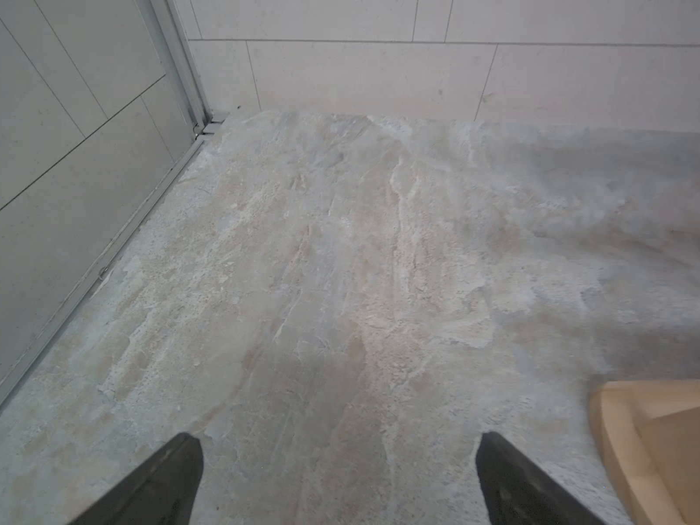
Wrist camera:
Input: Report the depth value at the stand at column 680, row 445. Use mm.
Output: It's roughly 137 mm from the lens.
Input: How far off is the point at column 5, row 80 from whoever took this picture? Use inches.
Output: Maybe 8.3 in.
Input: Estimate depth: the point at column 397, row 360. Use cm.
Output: 19.1 cm from the camera.
